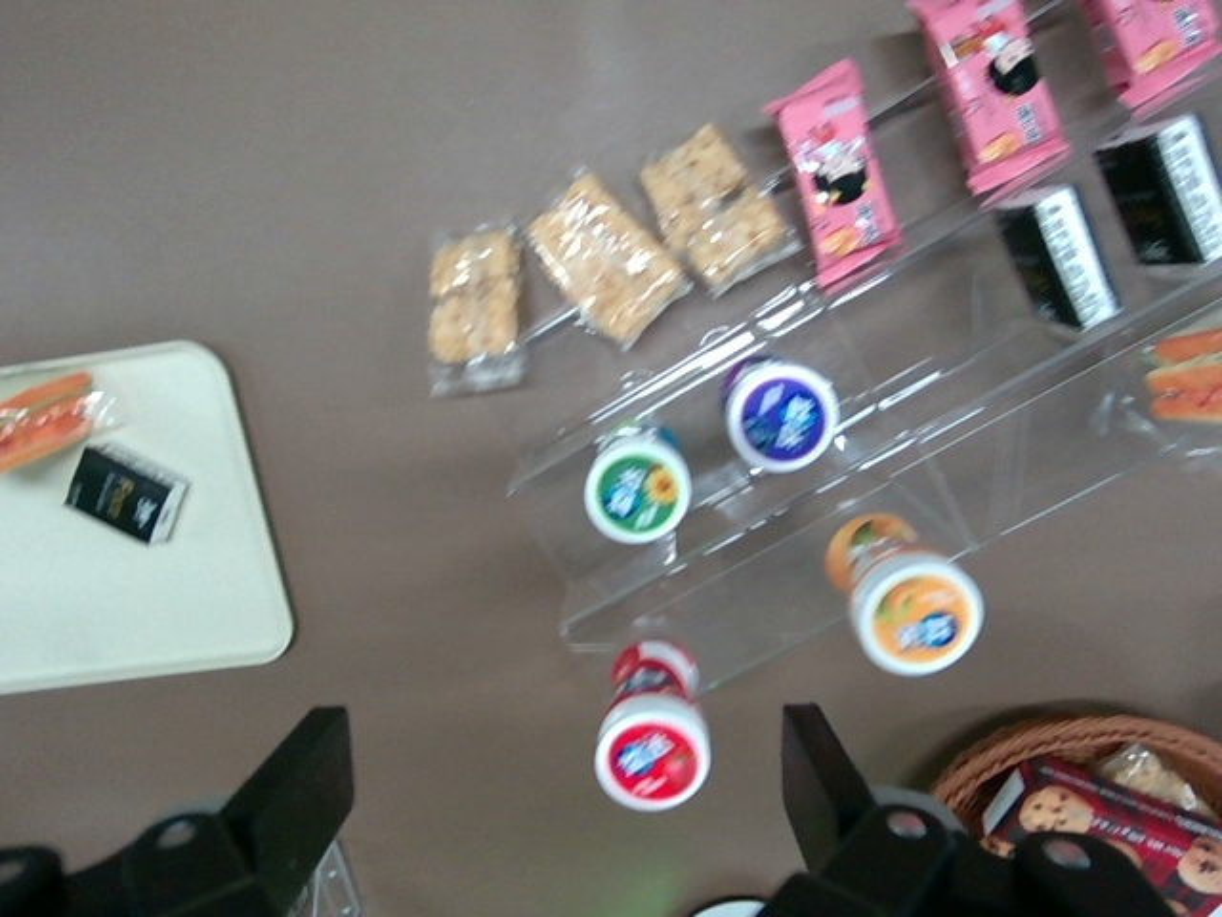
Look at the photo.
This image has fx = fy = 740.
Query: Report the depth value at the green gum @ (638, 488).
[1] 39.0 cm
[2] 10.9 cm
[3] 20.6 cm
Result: 1
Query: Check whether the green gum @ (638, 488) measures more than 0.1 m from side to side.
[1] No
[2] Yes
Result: 1
